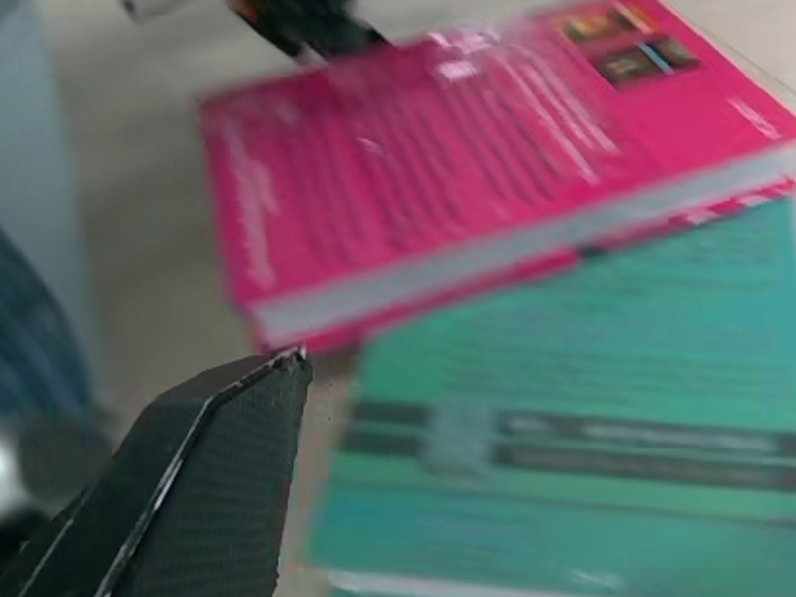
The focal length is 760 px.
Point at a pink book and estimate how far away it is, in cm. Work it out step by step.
Pixel: (476, 149)
Edge pixels: (218, 236), (739, 70)
Size in pixels = √((739 − 218)² + (236 − 70)²) = 547 px
Physical size ≈ 24.3 cm
Depth = focal length × physical size / size in pixels = 760 × 24.3 / 547 = 33.8 cm
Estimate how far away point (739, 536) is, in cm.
23.1
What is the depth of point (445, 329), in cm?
29.8
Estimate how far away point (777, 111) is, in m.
0.331
